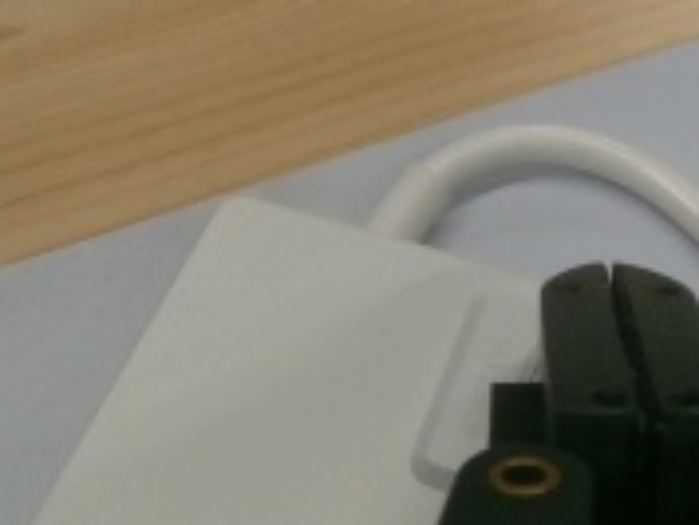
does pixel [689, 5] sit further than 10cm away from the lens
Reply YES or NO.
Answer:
YES
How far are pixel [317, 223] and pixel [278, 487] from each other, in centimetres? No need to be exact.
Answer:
4cm
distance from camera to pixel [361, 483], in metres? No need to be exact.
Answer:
0.11m
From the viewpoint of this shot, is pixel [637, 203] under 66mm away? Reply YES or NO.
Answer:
NO
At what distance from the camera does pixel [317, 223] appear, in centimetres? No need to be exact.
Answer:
13cm
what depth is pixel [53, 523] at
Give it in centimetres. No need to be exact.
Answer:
12cm
